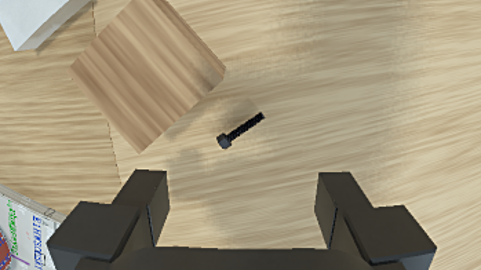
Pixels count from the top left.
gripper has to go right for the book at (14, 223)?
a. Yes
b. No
b
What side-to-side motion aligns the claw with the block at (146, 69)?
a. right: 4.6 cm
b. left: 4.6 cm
b
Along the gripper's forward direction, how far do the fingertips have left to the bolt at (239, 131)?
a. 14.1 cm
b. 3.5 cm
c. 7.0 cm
c
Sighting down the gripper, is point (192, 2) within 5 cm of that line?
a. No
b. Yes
a
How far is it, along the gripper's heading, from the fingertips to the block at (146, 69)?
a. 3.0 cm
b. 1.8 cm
b
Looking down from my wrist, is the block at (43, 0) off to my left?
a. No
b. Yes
b
